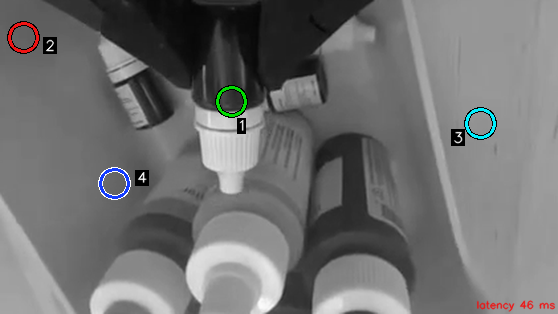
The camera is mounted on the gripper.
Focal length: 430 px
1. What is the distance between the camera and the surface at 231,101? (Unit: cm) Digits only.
9.4
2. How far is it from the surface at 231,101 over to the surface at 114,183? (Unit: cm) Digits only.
11.1
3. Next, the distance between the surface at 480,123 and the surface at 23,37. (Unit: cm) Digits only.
18.5
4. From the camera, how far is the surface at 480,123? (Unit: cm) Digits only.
18.1
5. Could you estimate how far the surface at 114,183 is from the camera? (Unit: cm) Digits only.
18.4
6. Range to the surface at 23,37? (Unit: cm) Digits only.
15.3
